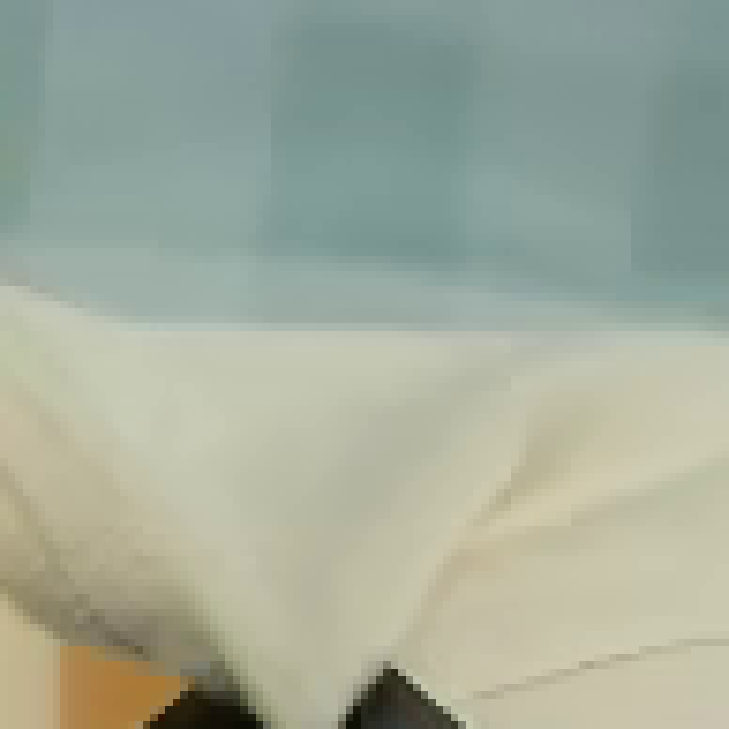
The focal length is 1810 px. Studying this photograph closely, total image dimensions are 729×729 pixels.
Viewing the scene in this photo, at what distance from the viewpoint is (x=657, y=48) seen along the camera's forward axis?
1.057 feet

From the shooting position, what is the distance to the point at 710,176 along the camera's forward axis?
13.15 inches

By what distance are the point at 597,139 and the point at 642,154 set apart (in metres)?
0.011

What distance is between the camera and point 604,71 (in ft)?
1.038

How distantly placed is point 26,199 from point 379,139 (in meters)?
0.062

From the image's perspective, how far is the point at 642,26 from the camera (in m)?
0.319

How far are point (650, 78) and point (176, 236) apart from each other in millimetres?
97

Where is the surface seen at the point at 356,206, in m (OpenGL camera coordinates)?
(-0.001, 0.026, -0.294)

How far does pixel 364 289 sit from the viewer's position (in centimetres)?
29.6

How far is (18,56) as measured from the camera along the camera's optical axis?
25.9 centimetres

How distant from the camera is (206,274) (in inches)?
11.06

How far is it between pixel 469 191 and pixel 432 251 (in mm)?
12

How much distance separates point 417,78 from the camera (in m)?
0.296

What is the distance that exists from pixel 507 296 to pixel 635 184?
3.4 cm

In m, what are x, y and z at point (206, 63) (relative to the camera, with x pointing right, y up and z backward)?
(-0.024, 0.046, -0.275)

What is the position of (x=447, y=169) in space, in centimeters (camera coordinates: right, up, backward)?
(1.4, 3.2, -30.2)

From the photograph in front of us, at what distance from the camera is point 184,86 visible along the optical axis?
0.898 feet
